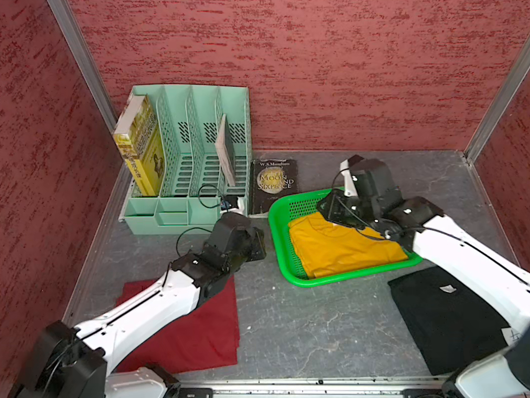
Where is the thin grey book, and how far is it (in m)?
(224, 143), 1.000 m
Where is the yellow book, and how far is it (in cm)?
(138, 140), 94.8 cm
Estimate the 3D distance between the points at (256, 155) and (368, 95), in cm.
41.1
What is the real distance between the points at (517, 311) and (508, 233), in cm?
74.1
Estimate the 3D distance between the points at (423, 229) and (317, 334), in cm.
44.1
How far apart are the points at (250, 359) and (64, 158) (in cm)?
68.0
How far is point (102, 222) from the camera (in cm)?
111.0
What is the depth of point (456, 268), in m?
0.521
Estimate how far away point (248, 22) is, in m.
0.914
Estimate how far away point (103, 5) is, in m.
0.892
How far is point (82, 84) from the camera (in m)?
1.011
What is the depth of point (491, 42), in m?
0.964
